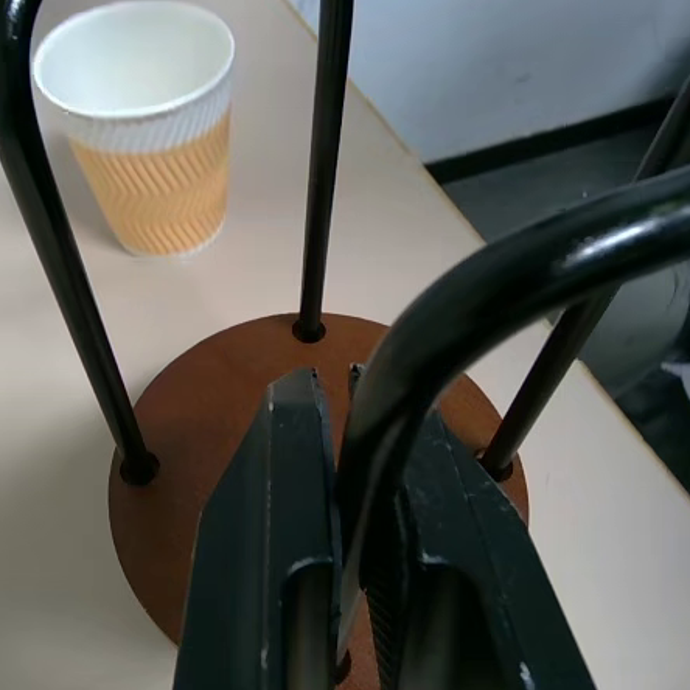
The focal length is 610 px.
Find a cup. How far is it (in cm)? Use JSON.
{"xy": [134, 75], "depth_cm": 27.1}
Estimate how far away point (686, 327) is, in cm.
38.4
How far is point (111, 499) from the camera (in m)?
0.155
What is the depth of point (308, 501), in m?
0.064
